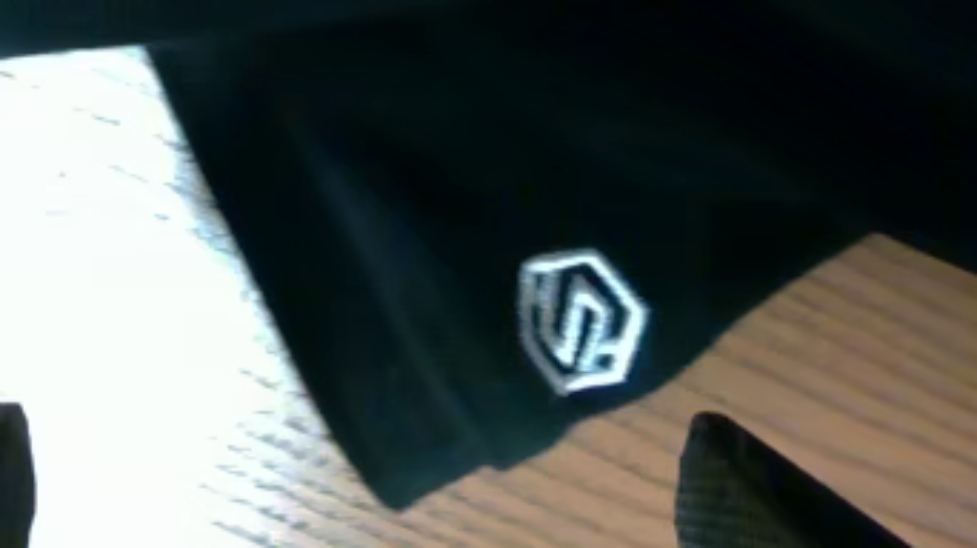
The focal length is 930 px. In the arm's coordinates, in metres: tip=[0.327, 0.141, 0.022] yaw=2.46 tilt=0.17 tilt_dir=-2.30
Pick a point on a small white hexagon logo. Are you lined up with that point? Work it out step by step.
Small white hexagon logo: at (581, 321)
Where the gripper would land: (355, 391)
Gap right in the image ≈ 0.026 m
Gap up in the image ≈ 0.011 m
Image right, in the arm's axes = (cos(yaw), sin(yaw)) = (cos(2.46), sin(2.46)) = (-0.777, 0.630)
Image up, in the arm's axes = (-sin(yaw), cos(yaw)) = (-0.630, -0.777)
Move = gap right * image right + gap up * image up = 0.026 * (-0.777, 0.630) + 0.011 * (-0.630, -0.777) = (-0.027, 0.008) m
New position = tip + move = (0.327, 0.141) + (-0.027, 0.008) = (0.300, 0.149) m
Distance to move = sqrt((-0.027)^2 + 0.008^2) = 0.028 m
Lined up (within 0.02 m)? 0.028 >= 0.02, so no
